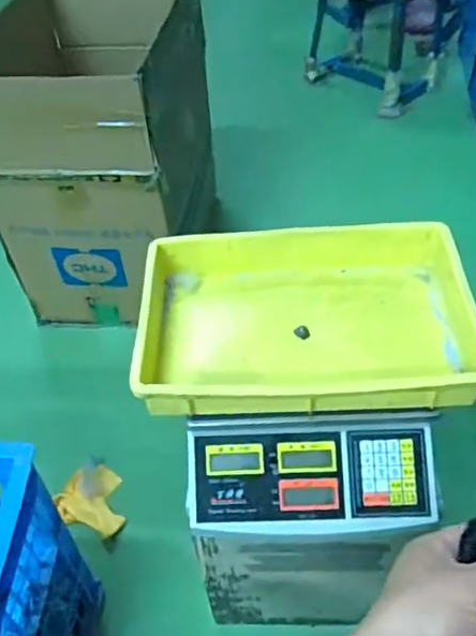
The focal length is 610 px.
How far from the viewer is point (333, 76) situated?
84.86 inches

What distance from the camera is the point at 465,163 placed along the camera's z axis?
1946mm

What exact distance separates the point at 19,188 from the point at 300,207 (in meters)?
1.189

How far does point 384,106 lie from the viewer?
204.4 centimetres

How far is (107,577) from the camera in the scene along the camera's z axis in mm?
1015

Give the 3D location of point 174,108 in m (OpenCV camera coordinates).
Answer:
(-0.120, -0.392, 1.164)

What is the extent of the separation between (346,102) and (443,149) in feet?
1.201

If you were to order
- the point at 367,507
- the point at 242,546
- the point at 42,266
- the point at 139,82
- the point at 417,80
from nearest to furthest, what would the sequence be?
the point at 367,507 < the point at 242,546 < the point at 139,82 < the point at 42,266 < the point at 417,80

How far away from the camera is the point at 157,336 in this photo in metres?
0.708

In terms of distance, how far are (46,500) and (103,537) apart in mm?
326

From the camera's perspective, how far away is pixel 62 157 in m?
1.131

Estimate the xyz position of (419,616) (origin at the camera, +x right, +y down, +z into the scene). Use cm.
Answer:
(10.5, 17.2, 35.0)

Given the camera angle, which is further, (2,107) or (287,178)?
(287,178)

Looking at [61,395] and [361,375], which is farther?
[61,395]

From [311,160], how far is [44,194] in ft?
3.964

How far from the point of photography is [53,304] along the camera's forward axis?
1372 mm

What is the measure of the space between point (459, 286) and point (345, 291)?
0.131 meters

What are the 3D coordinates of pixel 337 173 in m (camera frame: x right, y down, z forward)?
(0.341, -0.498, 2.139)

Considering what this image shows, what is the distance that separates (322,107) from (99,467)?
1511 mm

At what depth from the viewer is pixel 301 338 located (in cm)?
70.0

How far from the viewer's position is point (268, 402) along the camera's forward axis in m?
0.627

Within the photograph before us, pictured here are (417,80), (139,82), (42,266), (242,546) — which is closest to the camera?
(242,546)

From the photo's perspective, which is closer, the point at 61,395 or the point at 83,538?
the point at 83,538
